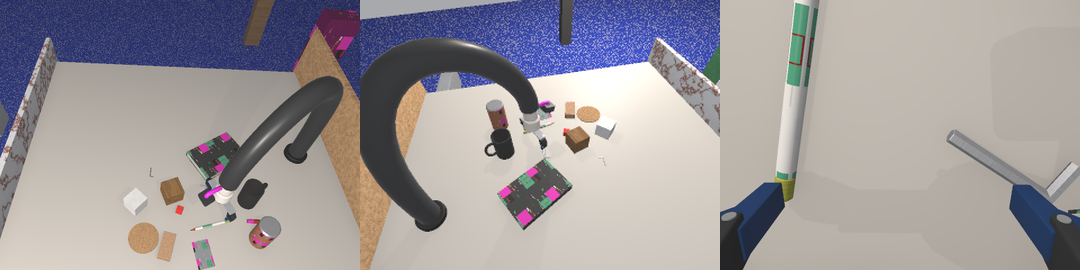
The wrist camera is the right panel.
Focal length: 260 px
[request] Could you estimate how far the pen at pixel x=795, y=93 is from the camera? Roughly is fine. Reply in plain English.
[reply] 12 cm, roughly.
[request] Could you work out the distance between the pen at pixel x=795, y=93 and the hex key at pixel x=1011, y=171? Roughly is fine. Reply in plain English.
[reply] Just about 11 cm.
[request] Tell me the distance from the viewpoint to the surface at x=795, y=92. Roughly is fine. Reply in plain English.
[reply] Depth: 12 cm.
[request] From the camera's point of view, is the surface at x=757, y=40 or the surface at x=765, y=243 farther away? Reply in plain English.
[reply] It's the surface at x=765, y=243.
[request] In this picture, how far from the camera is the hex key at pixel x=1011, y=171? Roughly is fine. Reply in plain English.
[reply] I'd estimate 14 cm.
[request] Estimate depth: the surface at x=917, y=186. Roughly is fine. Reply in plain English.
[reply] About 15 cm from the camera.
